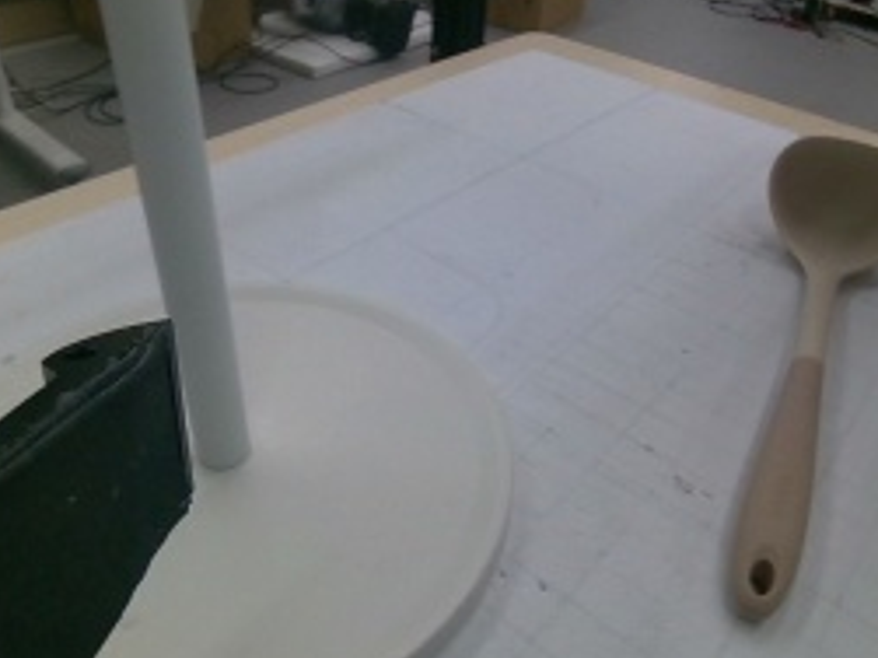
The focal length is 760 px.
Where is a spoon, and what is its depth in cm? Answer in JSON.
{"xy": [851, 194], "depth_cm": 42.2}
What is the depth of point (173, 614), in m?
0.22
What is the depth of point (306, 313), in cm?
34.5
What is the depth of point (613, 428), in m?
0.32
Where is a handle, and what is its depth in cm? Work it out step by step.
Pixel: (778, 495)
Edge pixels: (748, 482), (810, 494)
Apparent size = sqrt((810 - 748)**2 + (494 - 482)**2) = 63 px
Actual size ~ 2.2 cm
Distance = focal length * actual size / apparent size = 760 * 2.2 / 63 = 26.5 cm
